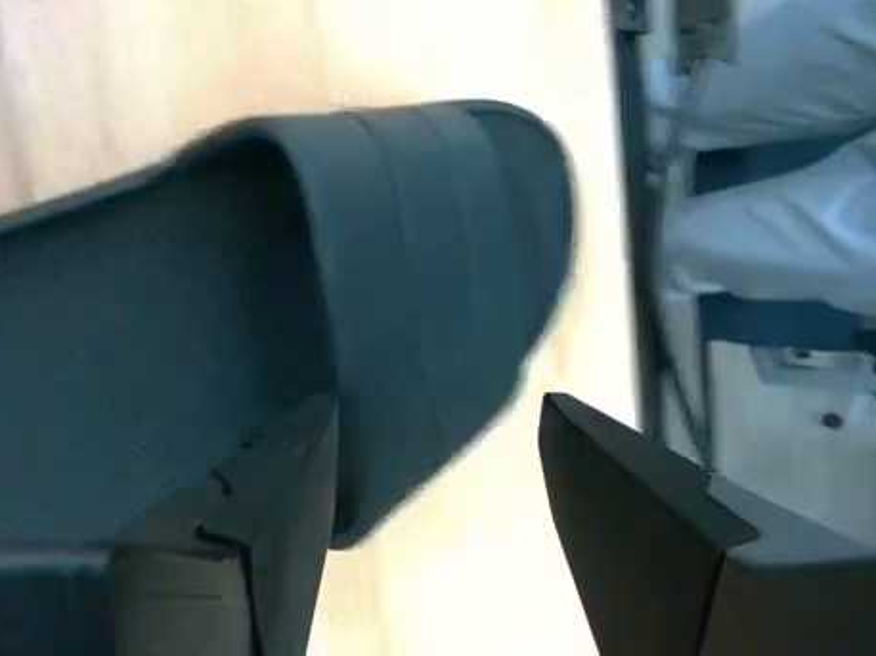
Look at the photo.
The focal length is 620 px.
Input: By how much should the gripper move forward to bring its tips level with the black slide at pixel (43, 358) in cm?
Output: 2.9 cm.
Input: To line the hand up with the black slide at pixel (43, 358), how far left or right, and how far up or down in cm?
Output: Left by 8.8 cm; up by 0.0 cm.
